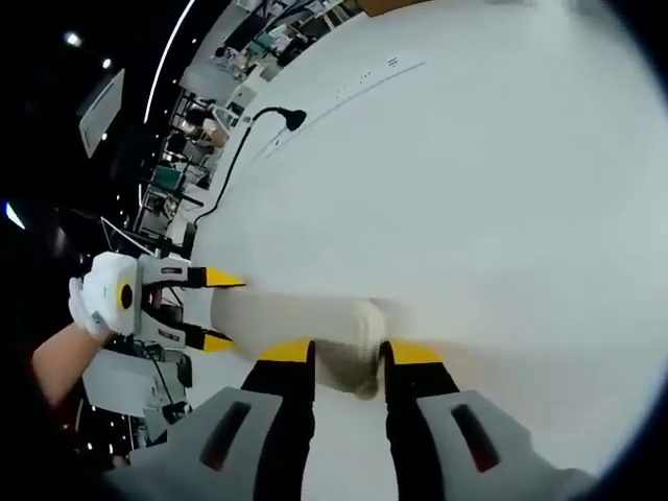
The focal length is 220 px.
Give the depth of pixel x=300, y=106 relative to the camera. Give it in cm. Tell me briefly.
Close to 33.6 cm.
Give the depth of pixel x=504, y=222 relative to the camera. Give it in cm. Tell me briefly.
Close to 10.3 cm.
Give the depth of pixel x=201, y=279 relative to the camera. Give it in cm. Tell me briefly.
Close to 20.0 cm.
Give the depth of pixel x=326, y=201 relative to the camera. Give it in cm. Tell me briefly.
Close to 20.6 cm.
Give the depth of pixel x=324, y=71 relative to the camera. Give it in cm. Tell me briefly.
Close to 34.1 cm.
